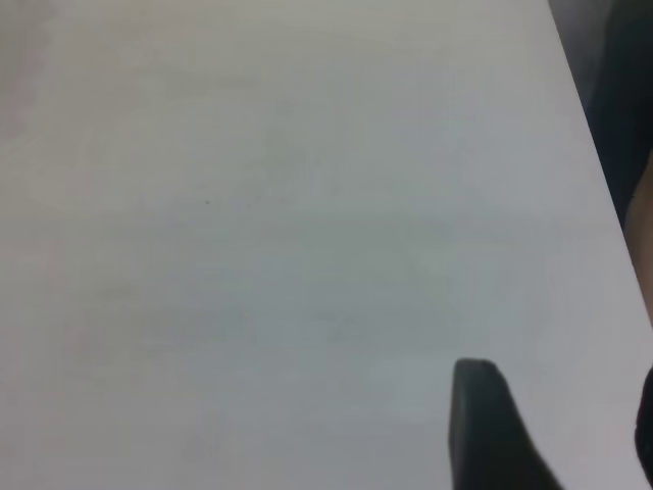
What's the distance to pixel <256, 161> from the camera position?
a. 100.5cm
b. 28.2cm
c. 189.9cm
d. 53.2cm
d. 53.2cm
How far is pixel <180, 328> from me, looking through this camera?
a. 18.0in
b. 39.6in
a. 18.0in
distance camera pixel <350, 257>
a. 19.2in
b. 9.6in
a. 19.2in
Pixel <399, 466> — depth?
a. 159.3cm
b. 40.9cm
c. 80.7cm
b. 40.9cm
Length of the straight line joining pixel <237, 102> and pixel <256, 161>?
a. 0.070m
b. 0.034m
a. 0.070m
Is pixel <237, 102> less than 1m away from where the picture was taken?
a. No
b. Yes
b. Yes
